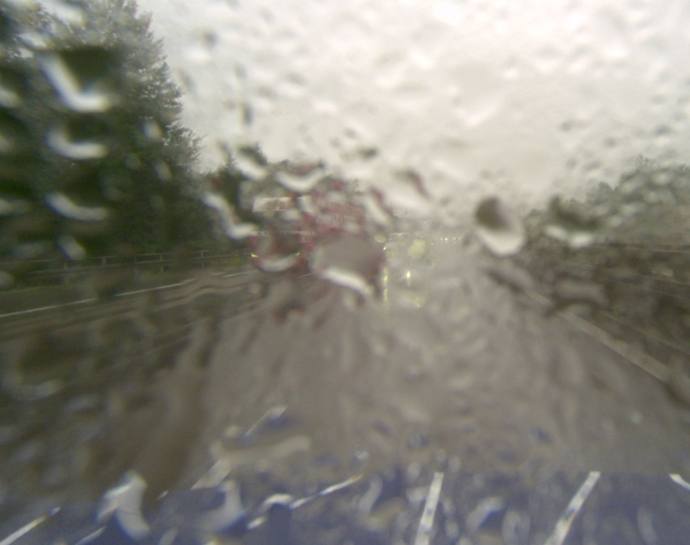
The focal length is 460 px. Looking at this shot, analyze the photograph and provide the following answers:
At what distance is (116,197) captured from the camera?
31.2 m

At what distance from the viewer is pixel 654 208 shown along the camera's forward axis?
190 feet

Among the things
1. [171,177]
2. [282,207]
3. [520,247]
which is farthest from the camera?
[171,177]

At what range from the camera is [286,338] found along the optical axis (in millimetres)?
8345

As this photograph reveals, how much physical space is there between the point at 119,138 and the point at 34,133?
655 cm

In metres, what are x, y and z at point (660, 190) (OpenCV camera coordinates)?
(47.74, -12.35, 60.75)

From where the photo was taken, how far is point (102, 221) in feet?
118

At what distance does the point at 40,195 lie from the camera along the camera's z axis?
2355cm

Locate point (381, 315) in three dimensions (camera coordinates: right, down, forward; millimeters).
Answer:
(826, 822, 9199)

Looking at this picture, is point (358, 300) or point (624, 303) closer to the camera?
point (624, 303)

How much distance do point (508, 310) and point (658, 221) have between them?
193 ft

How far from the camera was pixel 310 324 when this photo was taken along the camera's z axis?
31.5ft

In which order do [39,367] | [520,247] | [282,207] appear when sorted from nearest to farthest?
1. [39,367]
2. [520,247]
3. [282,207]

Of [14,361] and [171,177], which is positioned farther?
[171,177]

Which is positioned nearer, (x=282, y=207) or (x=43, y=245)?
(x=282, y=207)

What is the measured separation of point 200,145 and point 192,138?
266cm

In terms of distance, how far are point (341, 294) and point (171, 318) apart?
454 cm

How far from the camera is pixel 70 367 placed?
7356mm

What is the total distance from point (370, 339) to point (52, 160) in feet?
90.2

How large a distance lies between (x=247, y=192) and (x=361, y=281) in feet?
127

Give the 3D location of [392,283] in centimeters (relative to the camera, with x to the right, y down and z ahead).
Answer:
(188, 38, 1662)

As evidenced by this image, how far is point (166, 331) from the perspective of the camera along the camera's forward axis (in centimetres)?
975

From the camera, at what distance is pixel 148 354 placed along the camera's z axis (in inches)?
305
